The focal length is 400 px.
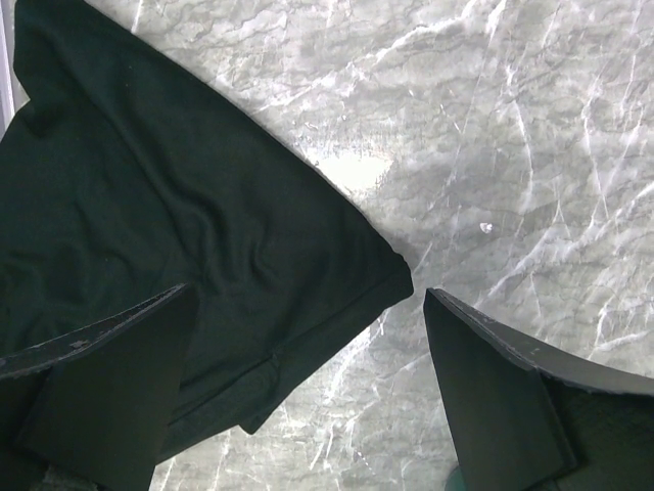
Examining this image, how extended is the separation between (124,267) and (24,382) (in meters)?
0.22

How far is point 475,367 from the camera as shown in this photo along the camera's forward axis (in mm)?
99

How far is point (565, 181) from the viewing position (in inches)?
9.15

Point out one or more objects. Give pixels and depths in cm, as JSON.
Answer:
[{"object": "black cloth", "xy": [153, 205], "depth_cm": 25.5}]

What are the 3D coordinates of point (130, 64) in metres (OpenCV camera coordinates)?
(-0.114, -0.107, 0.232)

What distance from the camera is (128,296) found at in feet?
0.89

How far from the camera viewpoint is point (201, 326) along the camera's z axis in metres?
0.26

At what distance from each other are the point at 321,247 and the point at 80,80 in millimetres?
169

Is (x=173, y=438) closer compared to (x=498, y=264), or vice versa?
(x=498, y=264)

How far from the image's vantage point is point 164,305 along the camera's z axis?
0.12 m

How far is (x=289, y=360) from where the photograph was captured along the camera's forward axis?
256 mm

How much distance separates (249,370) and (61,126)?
0.20 m

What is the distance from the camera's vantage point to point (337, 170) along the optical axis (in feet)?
0.83

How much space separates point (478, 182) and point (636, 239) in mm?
96

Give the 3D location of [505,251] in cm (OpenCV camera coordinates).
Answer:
(11.0, 0.2, 24.5)

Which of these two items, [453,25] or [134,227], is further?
[134,227]

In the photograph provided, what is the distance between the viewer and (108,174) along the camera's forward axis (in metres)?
0.26
